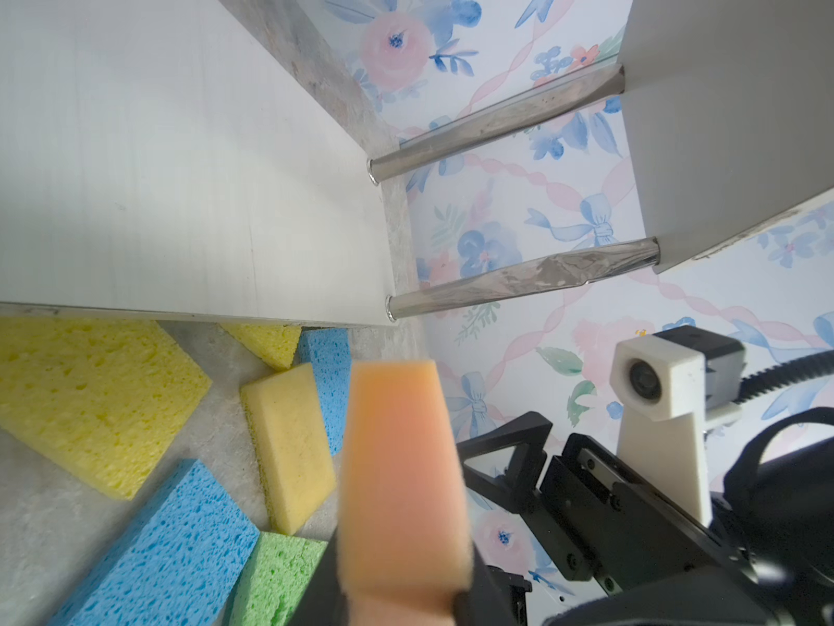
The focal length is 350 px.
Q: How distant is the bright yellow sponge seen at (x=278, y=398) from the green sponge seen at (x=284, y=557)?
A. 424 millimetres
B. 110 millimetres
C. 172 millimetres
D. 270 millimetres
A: B
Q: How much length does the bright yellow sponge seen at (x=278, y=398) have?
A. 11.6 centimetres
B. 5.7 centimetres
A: A
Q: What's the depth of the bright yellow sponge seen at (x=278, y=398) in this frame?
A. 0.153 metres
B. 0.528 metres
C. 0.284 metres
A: C
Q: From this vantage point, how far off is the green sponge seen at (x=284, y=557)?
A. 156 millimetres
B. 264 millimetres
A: B
